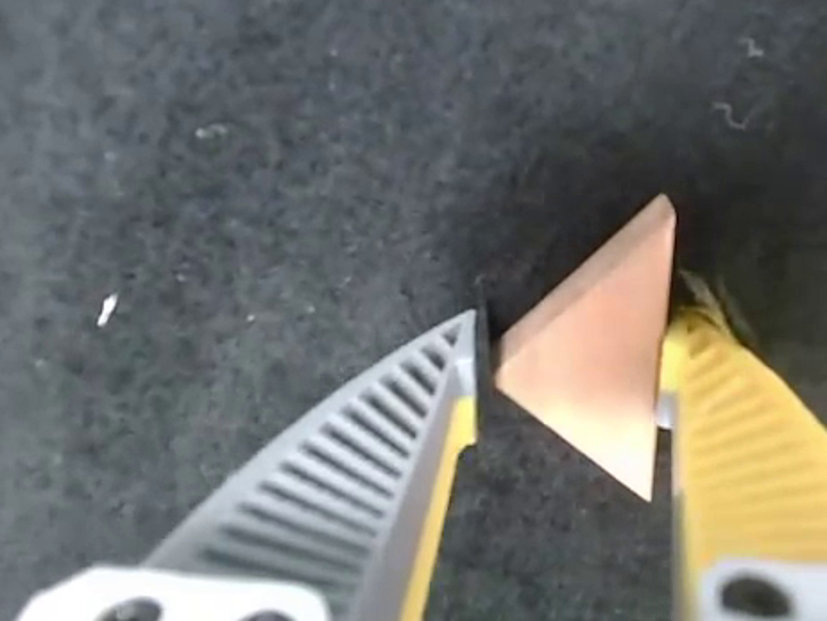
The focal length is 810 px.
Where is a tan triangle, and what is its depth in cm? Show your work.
Position in the image: (595, 342)
Edge pixels: (505, 334), (660, 348)
Size in the image = sqrt((660 - 505)^2 + (348 - 334)^2) = 156 px
Real size ≈ 2.1 cm
Depth = focal length * real size / size in the image = 810 * 2.1 / 156 = 10.9 cm
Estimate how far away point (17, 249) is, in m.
0.103
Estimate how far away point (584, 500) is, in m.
0.124
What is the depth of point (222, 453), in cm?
11.9
